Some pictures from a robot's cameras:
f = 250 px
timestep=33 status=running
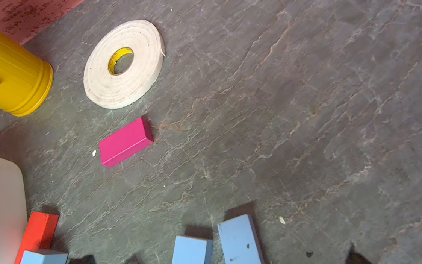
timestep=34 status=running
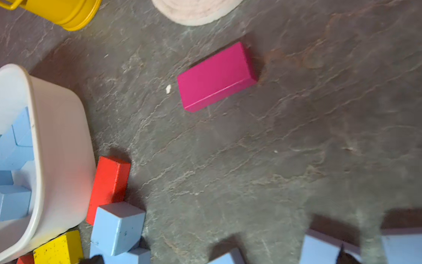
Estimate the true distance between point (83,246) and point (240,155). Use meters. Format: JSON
{"answer_m": 0.196}
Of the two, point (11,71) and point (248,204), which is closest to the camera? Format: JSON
{"answer": "point (248,204)"}
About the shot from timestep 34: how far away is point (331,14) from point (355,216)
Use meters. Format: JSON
{"answer_m": 0.123}
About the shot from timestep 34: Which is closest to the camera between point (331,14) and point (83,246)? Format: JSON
{"answer": "point (331,14)"}
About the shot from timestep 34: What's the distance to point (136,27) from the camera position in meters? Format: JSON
{"answer_m": 0.261}
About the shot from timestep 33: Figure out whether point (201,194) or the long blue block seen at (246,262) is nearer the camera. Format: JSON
{"answer": "long blue block seen at (246,262)"}
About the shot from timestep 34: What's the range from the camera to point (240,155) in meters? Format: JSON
{"answer_m": 0.192}
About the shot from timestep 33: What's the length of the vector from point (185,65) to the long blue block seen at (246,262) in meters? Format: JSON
{"answer_m": 0.214}
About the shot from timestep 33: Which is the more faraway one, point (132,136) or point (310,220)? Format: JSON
{"answer": "point (132,136)"}
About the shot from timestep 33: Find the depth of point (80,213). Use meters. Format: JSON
{"answer_m": 0.293}
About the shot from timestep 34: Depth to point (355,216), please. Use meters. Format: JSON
{"answer_m": 0.152}
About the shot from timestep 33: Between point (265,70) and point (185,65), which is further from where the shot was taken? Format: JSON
{"answer": "point (185,65)"}
